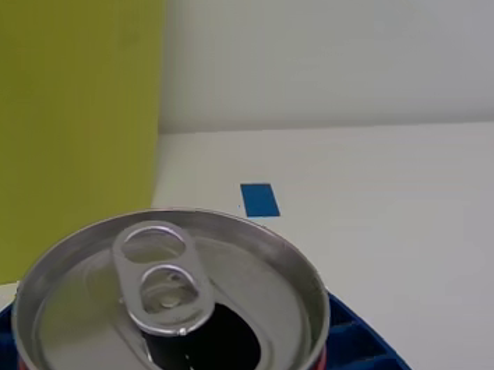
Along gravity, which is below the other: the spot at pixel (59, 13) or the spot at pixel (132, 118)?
It's the spot at pixel (132, 118).
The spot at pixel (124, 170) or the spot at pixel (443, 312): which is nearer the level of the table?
It's the spot at pixel (443, 312).
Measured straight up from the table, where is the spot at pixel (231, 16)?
Its height is 8.8 centimetres.
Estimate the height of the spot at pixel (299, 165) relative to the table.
Its height is 0.0 centimetres.
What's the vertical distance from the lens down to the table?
It's 16.9 centimetres up.
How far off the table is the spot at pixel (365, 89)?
Its height is 2.9 centimetres.
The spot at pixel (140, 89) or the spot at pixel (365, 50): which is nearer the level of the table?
The spot at pixel (365, 50) is lower.
